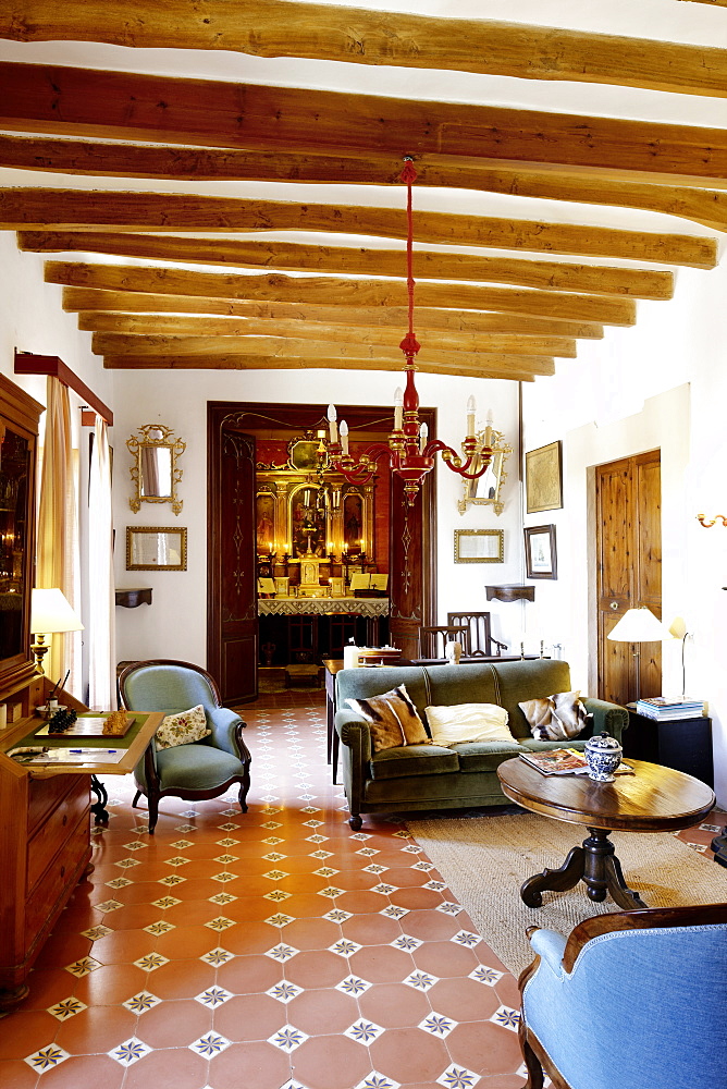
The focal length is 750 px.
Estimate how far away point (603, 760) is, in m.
3.504
